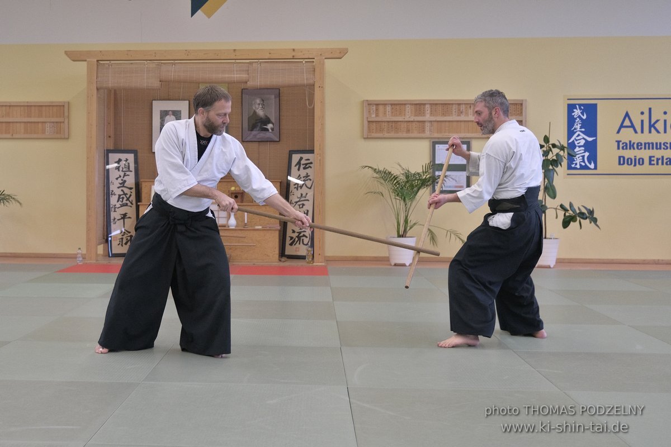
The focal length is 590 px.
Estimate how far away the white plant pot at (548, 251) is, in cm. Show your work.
Edge pixels: (551, 237), (545, 267)
Real size ~ 34.5 cm
Size in the image = sqrt((551 - 545)**2 + (267 - 237)**2) = 31 px
Distance from the camera = focal length * real size / size in the image = 590 * 34.5 / 31 = 656.6 cm
